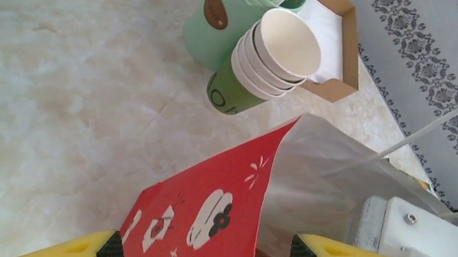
Prompt: How far is the green holder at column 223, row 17 laterally from where the fingertips are? Tell me briefly.
Response: Roughly 0.8 inches to the right.

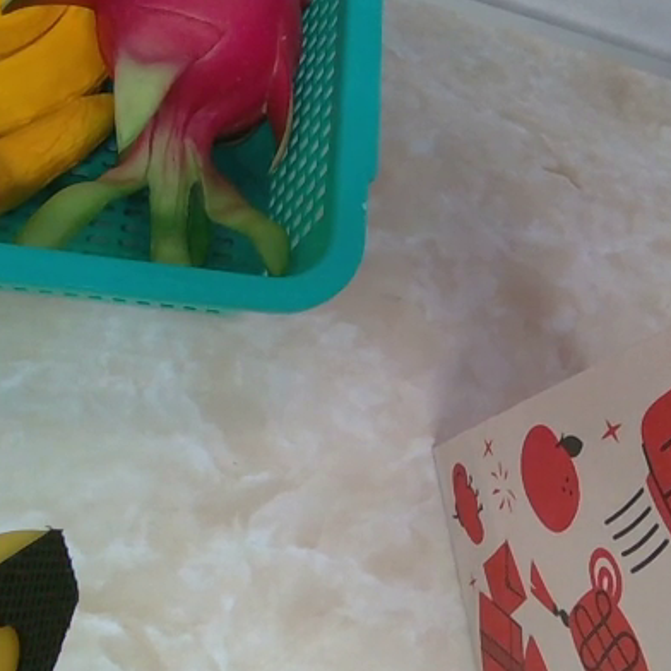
Prompt: How far is the dragon fruit at column 195, row 28 laterally from where the fingertips are? Tell me briefly.
Response: Roughly 3.5 inches to the left.

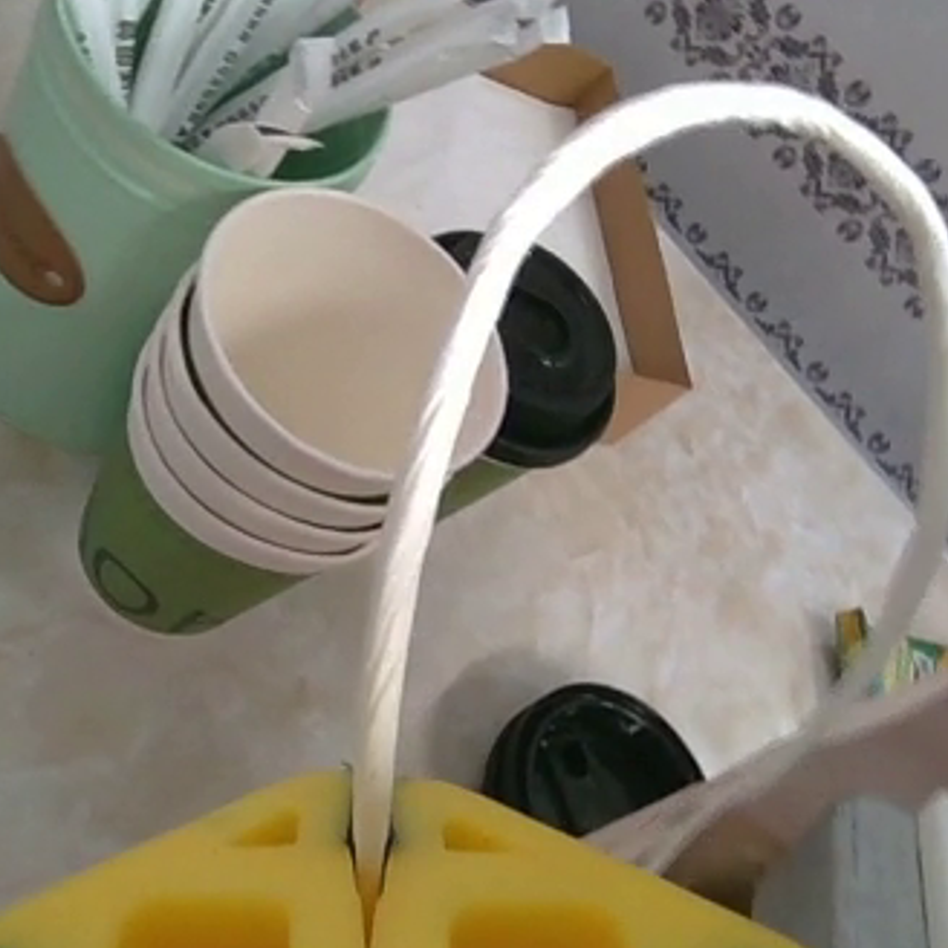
Prompt: How far is the loose black lid at column 591, row 755 laterally from where the fingertips are? Tell me briefly.
Response: Roughly 3.3 inches to the right.

